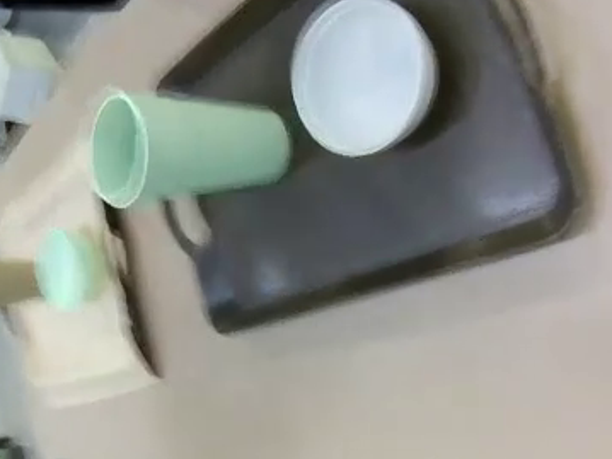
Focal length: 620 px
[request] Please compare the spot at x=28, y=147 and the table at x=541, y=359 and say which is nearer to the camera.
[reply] The table at x=541, y=359
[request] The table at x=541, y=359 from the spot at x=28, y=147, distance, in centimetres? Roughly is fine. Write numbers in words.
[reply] Eighty-seven centimetres
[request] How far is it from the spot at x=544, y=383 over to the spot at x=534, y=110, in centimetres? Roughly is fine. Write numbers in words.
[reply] Nineteen centimetres
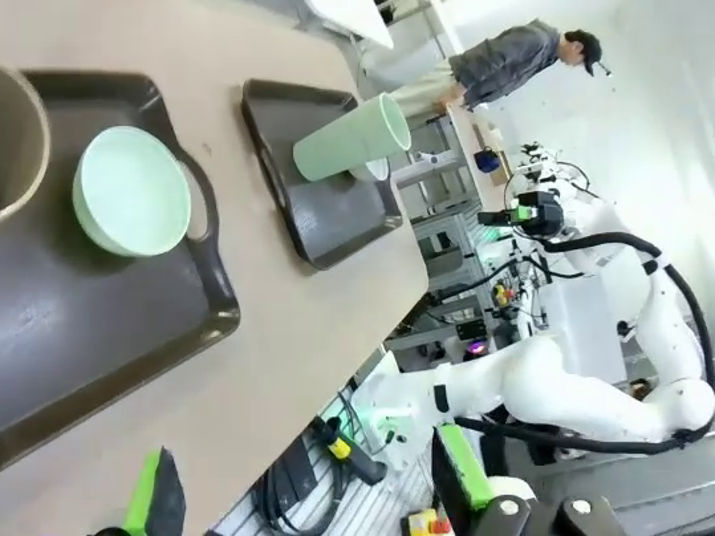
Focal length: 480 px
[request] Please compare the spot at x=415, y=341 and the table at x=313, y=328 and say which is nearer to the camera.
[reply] The table at x=313, y=328
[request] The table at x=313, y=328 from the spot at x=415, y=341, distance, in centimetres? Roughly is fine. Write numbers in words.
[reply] One hundred ninety-eight centimetres
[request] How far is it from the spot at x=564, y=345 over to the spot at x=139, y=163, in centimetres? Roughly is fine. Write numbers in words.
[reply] Two hundred forty-eight centimetres
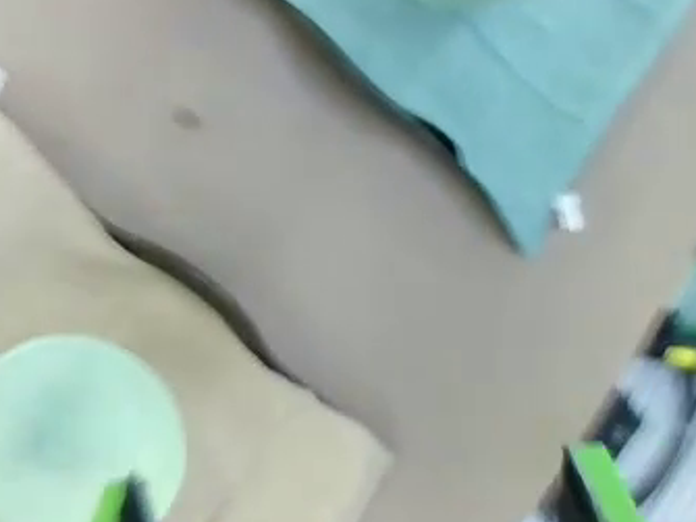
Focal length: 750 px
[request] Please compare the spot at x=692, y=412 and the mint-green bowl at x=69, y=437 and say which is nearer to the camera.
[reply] The mint-green bowl at x=69, y=437
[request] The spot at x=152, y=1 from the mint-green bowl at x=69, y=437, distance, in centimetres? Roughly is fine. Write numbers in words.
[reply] Twenty-five centimetres
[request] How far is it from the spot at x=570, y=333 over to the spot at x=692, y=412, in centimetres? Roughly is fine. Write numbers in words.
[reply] Thirty-five centimetres
